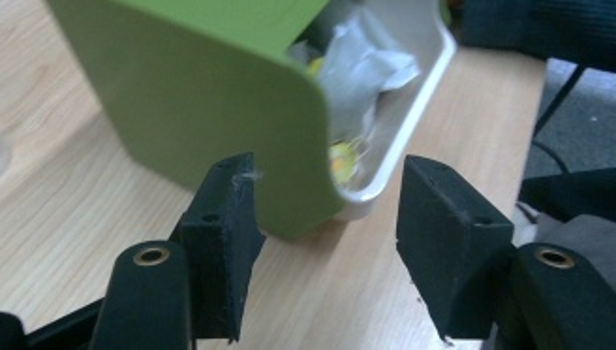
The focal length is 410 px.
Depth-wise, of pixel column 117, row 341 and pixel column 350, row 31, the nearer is pixel column 117, row 341.
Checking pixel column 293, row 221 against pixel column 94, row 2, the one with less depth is pixel column 94, row 2.
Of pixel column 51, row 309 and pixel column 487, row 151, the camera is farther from pixel column 487, row 151.
